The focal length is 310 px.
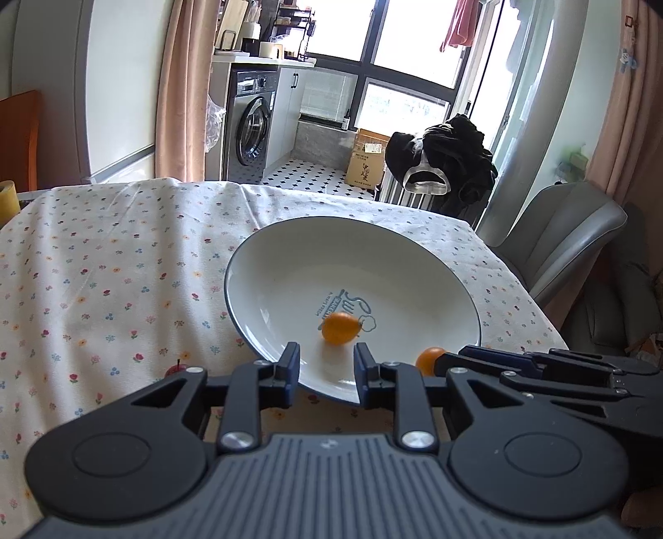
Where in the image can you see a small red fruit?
(178,368)

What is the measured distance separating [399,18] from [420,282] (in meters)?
2.648

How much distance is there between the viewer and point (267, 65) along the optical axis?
4.889ft

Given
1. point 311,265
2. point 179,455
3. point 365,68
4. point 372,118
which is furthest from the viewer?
point 372,118

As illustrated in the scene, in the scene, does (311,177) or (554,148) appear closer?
(554,148)

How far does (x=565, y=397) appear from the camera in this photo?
9.6cm

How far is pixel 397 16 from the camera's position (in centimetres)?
179.8

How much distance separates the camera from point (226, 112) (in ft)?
4.369

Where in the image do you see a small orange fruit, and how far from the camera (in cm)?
(340, 328), 21.8 cm

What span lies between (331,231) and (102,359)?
23.4 cm

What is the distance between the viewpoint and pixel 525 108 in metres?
0.965

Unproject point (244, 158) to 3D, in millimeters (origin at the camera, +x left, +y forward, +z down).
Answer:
(486, 1667, -691)

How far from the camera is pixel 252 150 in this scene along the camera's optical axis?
1.749 meters

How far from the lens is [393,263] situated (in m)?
0.299

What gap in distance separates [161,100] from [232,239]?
910 mm

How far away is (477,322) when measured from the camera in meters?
0.231

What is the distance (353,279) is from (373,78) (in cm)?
257.6

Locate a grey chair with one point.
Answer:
(559, 248)

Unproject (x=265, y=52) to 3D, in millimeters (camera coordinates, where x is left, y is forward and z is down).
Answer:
(371, 1464, -1342)

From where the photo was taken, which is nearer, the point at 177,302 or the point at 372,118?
the point at 177,302

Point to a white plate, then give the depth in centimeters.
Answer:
(414,265), 29.5 centimeters
